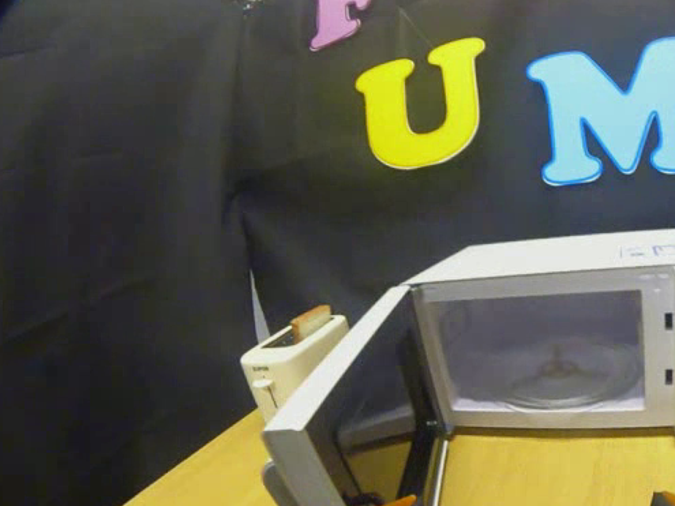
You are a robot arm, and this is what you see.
Estimate, in the real 3D scene, the distance from the wooden table near (554, 488) to the surface at (312, 96). Measure in centimeters. Return JSON.
=> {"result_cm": 110}
Do you think the surface at (450, 435) or the white toaster near (292, 355) is closer to the camera? Return JSON.
=> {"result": "surface at (450, 435)"}
Note to self: check how much farther the surface at (495, 152) is from the camera than the wooden table near (554, 488). Measure in centimeters. Return JSON.
=> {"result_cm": 45}
Say which is nearer to the lens: the surface at (322, 105) or the surface at (457, 284). Return JSON.
=> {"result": "surface at (457, 284)"}
I want to know how far the surface at (476, 167) is from the camera. Measure in centimeters. Return JSON.
=> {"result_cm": 84}
i need the depth for the surface at (536, 434)
Measure in centimeters. Return JSON.
=> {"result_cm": 47}
What's the depth of the surface at (312, 96) in this frame? Measure in centimeters. Return JSON.
=> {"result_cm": 111}
